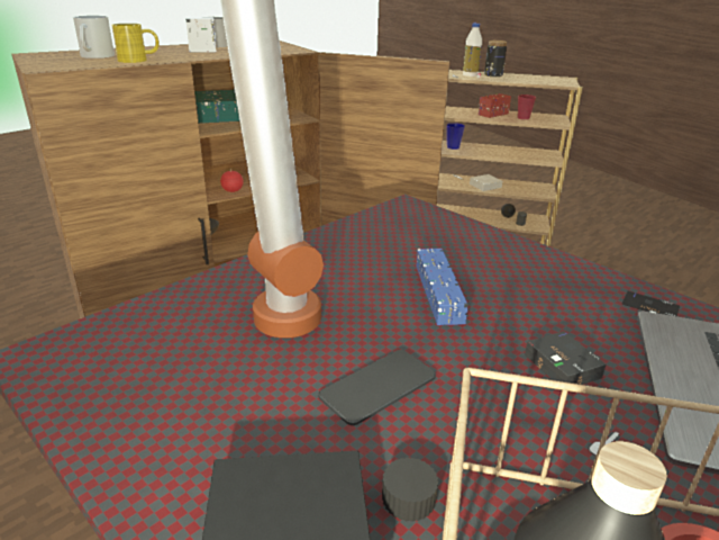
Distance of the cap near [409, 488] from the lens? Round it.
Approximately 60cm.
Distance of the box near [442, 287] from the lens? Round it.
Approximately 95cm.
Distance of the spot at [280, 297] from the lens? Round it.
Approximately 87cm.
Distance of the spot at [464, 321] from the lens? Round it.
Approximately 92cm.
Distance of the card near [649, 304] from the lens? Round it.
Approximately 99cm.
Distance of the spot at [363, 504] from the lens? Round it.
Approximately 55cm.
